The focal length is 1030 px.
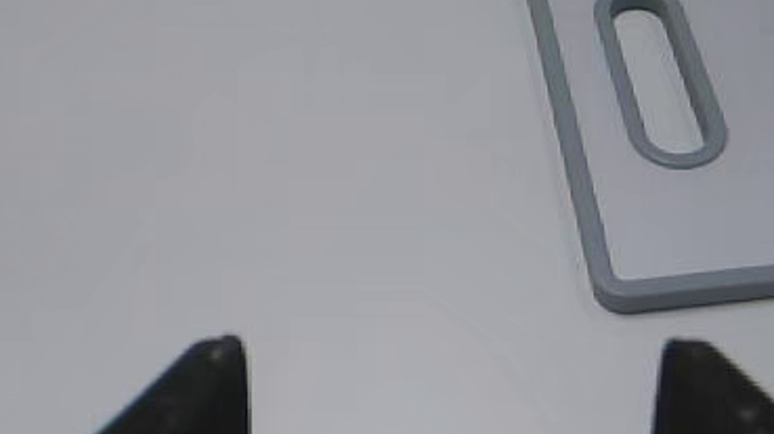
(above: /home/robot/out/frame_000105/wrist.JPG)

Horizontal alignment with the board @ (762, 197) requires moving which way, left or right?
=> Should be right.
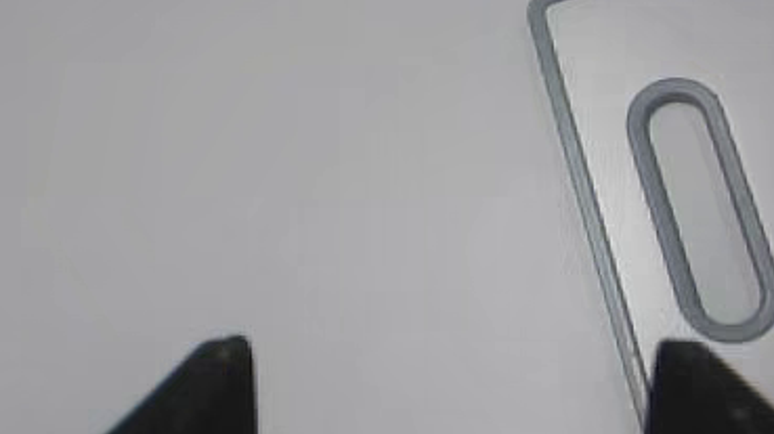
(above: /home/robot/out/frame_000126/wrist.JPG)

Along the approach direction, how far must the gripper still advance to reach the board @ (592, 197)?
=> 29.9 cm from the fingertips.
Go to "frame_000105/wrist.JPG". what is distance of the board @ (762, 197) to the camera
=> About 40.5 cm from the camera.
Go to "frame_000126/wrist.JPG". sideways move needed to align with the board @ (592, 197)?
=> Probably 6.5 cm right.
